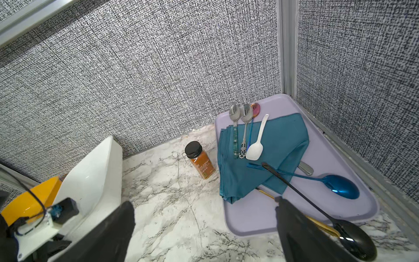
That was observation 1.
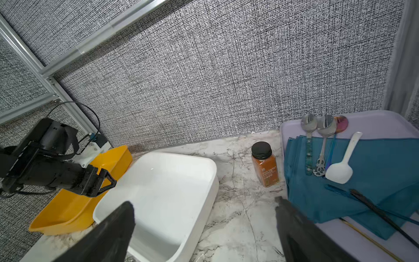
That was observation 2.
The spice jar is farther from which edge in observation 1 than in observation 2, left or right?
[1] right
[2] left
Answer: 1
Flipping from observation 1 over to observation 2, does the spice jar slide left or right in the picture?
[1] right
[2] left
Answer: 1
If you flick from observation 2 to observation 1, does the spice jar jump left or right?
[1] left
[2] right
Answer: 1
